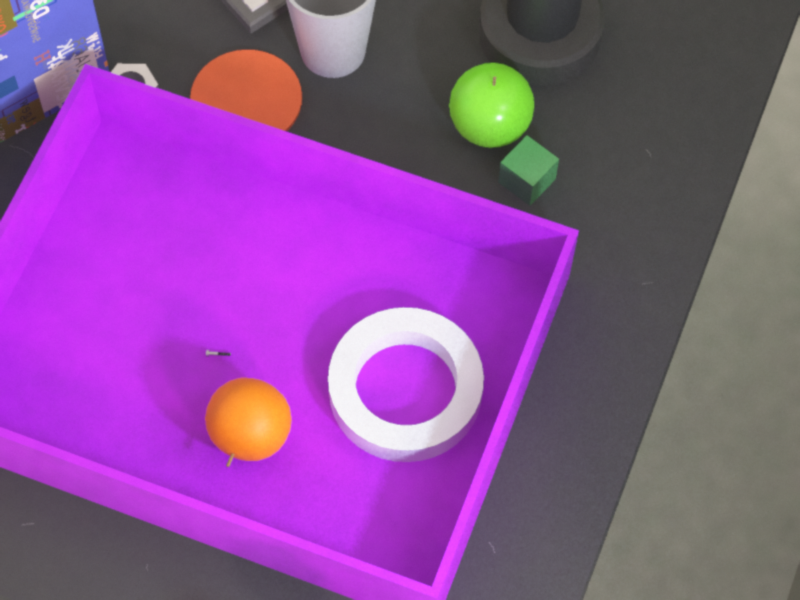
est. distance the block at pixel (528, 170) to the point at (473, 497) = 0.29 m.
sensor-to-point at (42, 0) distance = 1.40 m.
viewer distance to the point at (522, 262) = 1.47 m.
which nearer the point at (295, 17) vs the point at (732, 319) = The point at (295, 17).
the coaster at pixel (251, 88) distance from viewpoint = 1.54 m.
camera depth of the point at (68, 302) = 1.45 m.
